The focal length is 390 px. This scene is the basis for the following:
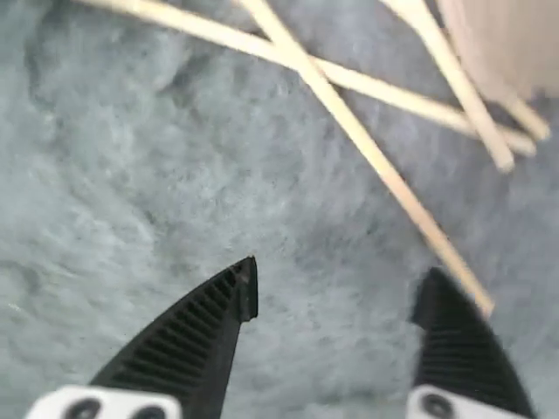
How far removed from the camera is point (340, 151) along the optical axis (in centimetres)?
14.8

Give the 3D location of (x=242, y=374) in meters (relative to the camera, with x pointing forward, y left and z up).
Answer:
(0.179, 0.021, -0.074)

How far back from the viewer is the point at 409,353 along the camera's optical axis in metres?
0.184

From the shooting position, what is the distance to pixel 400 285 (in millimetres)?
170

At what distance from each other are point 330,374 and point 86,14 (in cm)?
17.3

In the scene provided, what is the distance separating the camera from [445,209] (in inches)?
6.30

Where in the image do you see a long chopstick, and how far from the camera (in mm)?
(376, 158), 149 mm

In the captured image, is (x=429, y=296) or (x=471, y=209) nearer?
(x=429, y=296)

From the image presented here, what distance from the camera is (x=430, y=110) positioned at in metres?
0.145

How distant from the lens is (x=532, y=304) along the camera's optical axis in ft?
0.589

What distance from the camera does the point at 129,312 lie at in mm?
162

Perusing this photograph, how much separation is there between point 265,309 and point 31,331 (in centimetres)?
9.5

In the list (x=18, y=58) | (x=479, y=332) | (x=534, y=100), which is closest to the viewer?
(x=479, y=332)

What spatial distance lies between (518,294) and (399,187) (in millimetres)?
79

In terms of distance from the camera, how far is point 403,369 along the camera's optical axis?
18.6cm

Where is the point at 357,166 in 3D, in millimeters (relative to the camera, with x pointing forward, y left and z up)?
(150, -26, 17)

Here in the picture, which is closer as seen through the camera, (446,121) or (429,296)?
(429,296)

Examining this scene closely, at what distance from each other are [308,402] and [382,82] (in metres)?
0.147
